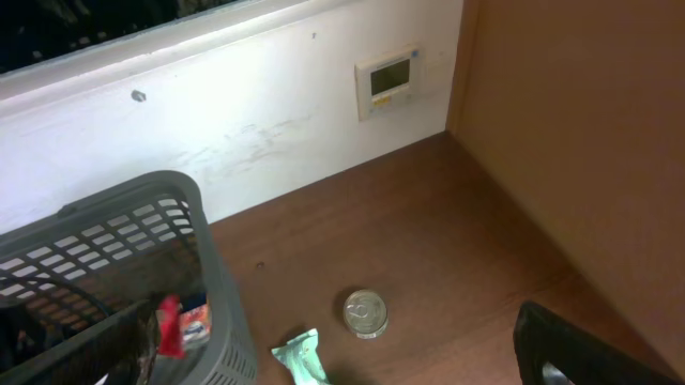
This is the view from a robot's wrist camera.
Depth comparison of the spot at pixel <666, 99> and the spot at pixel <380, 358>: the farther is the spot at pixel <380, 358>.
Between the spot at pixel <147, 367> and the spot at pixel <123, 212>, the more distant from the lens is the spot at pixel <123, 212>.
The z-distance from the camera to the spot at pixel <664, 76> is three hundred ninety-four millimetres.
